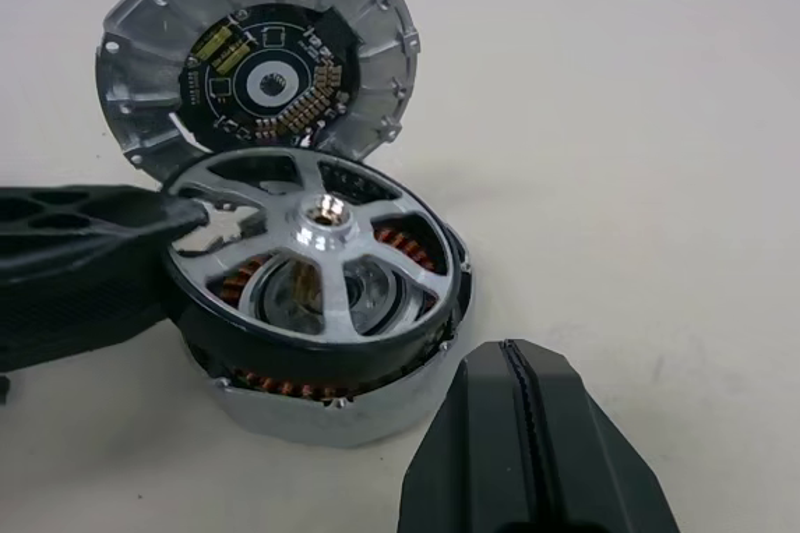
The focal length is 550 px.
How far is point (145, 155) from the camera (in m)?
0.156
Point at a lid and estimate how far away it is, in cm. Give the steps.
Position in the image: (221, 57)
Endpoints: (97, 72), (413, 72)
Size in the image = 413 - 97 = 316 px
Actual size ≈ 9.0 cm
Distance = focal length · actual size / size in the image = 550 · 9.0 / 316 = 15.7 cm
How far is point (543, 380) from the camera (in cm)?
7.3
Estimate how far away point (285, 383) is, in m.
0.132
